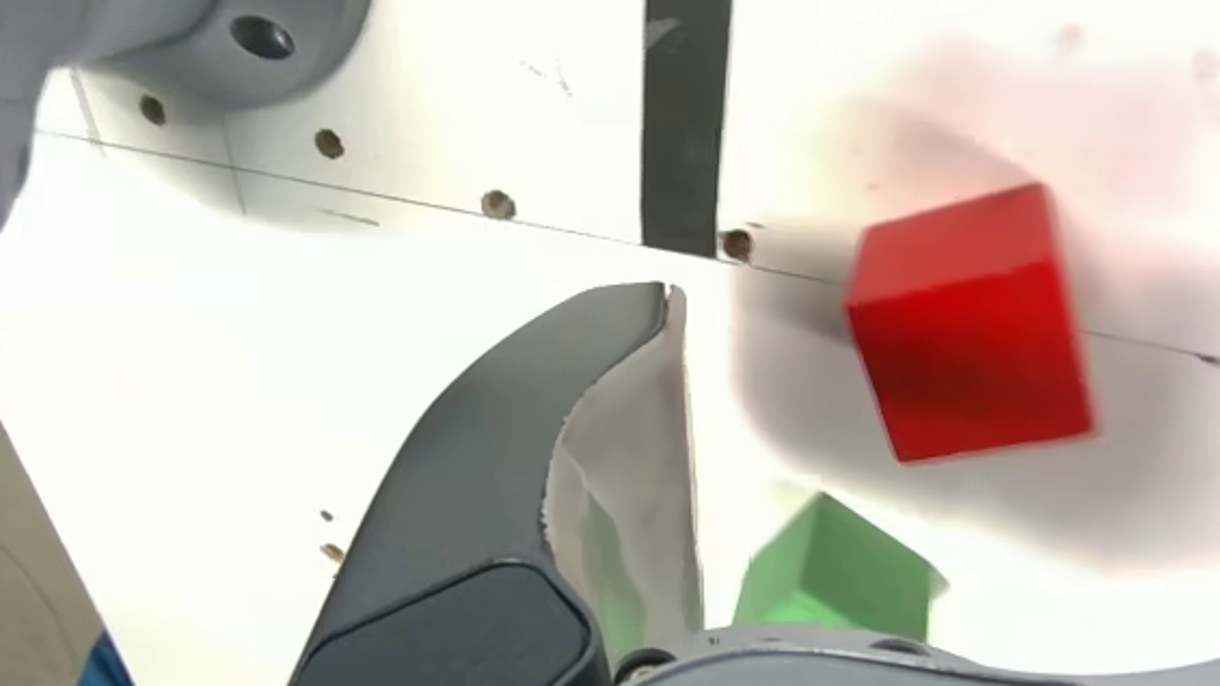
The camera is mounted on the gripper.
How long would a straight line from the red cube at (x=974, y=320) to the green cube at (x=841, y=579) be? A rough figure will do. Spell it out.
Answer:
Four inches.
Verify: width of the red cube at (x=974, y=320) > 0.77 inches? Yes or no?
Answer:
Yes.
